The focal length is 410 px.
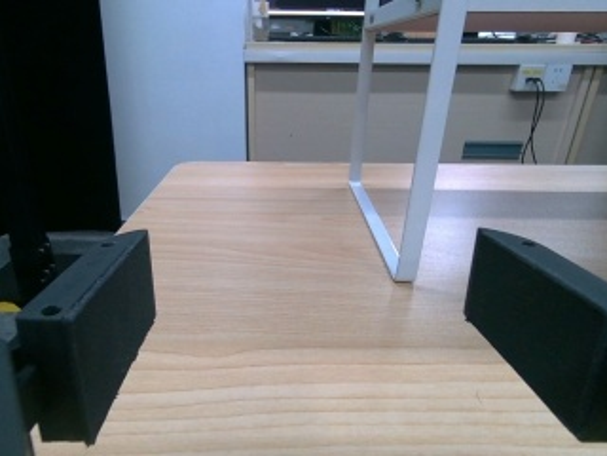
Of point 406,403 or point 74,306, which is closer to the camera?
point 74,306

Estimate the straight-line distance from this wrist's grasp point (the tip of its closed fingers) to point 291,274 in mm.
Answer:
160

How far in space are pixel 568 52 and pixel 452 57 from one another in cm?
153.2

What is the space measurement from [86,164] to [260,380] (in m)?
1.297

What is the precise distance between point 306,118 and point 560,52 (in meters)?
0.863

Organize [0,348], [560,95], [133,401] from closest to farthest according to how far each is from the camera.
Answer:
[0,348] < [133,401] < [560,95]

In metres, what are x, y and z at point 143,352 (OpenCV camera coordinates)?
(-0.077, 0.060, 0.192)

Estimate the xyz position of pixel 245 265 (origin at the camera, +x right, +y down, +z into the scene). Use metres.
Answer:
(-0.040, 0.025, 0.280)

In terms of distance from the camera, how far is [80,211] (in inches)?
51.90

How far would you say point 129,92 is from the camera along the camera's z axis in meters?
1.415

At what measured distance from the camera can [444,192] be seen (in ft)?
1.484

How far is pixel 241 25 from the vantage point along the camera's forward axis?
1.348 m

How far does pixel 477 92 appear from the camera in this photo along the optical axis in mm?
1503

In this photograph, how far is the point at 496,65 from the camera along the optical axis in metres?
1.468

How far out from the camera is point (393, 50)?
55.99 inches

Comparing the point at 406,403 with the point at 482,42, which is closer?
the point at 406,403

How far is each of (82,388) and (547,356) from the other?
3.27 inches

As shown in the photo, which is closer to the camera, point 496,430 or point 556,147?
point 496,430

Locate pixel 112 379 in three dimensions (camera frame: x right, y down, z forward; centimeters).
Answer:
(-3.6, 2.9, 7.5)

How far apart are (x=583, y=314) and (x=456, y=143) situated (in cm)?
162.2

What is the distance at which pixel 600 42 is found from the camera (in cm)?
154.7

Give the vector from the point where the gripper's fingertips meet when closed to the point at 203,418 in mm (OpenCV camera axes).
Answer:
(-39, 68, 46)

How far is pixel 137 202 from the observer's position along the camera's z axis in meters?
1.583

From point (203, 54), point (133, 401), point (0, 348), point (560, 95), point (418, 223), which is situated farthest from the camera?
point (560, 95)

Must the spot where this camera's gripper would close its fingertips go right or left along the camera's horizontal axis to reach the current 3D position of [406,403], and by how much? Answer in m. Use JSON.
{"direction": "right", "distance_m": 0.044}

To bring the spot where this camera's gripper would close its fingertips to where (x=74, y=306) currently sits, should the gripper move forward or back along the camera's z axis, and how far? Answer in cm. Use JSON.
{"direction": "back", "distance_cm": 5.0}
